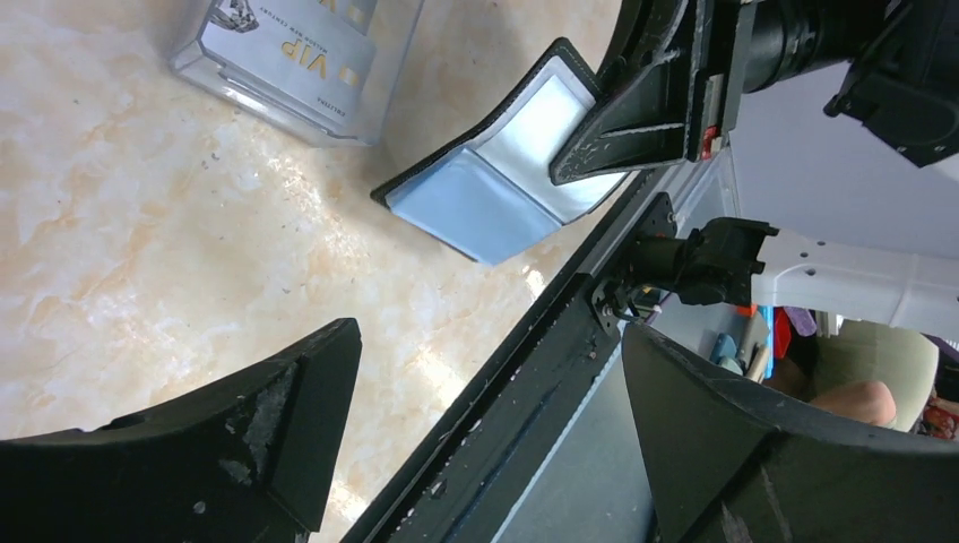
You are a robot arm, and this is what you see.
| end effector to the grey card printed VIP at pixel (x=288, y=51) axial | 17.5 centimetres |
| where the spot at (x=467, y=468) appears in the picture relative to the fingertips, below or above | Below |
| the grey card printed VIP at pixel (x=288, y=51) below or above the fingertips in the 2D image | Above |
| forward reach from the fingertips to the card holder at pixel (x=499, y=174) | 14.3 centimetres |
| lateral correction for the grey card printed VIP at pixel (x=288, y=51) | Left |
